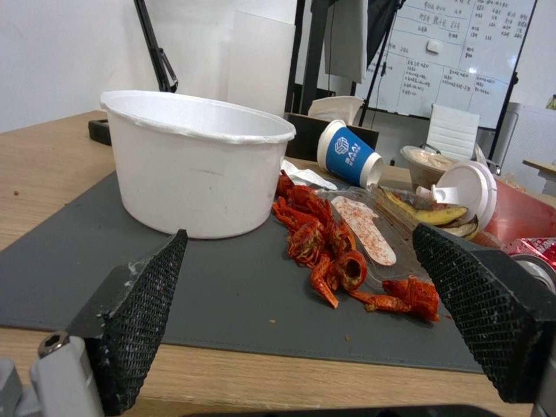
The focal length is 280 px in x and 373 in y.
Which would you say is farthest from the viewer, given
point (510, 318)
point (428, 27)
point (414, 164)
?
point (428, 27)

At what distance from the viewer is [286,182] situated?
0.425 metres

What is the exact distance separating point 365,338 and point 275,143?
15.8 cm

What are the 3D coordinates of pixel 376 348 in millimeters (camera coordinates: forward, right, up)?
(209, 74, -76)

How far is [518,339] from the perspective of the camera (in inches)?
2.92

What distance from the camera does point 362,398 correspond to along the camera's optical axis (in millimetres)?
171

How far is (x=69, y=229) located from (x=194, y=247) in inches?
4.77

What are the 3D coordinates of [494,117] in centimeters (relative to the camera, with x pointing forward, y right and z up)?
(258.6, 201.8, 66.4)

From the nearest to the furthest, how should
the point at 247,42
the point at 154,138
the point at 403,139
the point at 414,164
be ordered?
the point at 154,138, the point at 414,164, the point at 247,42, the point at 403,139

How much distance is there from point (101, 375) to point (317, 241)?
0.247 m

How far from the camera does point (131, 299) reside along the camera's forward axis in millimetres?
82

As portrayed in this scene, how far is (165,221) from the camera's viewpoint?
28.7 cm

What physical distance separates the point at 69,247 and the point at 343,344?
24.5 centimetres

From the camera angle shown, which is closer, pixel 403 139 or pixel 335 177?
pixel 335 177

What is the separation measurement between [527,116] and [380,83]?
4.479 ft

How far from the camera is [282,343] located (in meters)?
0.199

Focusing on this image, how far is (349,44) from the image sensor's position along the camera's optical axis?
1.424m

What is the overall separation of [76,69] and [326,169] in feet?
2.175

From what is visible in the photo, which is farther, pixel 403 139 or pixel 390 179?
pixel 403 139

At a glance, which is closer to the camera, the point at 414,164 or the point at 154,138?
the point at 154,138

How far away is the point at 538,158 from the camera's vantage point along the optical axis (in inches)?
104.31

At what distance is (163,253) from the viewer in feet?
0.338

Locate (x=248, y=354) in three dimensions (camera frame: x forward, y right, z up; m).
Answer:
(0.188, -0.019, -0.071)
